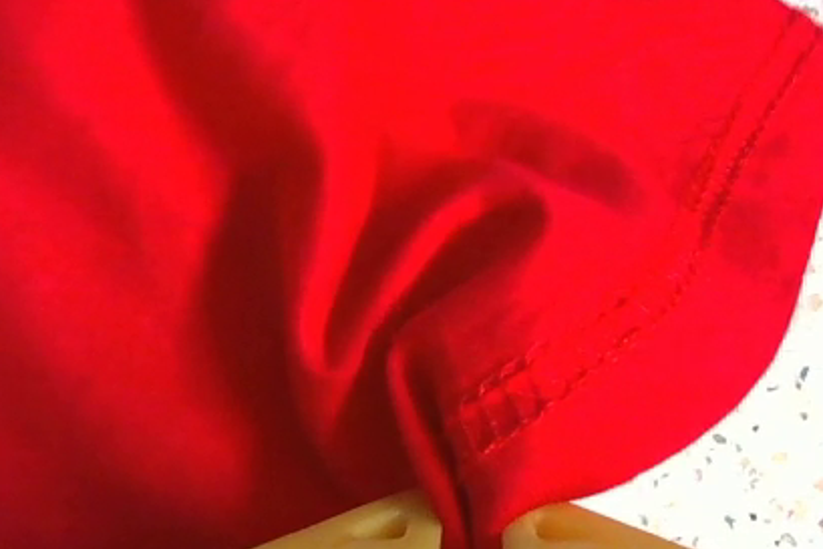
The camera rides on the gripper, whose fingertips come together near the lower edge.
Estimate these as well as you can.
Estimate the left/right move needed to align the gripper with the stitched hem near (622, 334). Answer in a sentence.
In the left-right direction, the stitched hem near (622, 334) is displaced from the claw by 2.2 centimetres to the right.
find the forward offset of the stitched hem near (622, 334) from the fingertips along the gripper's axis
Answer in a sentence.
Along the tool axis, the stitched hem near (622, 334) sits beyond the tool tip by 3.0 centimetres.
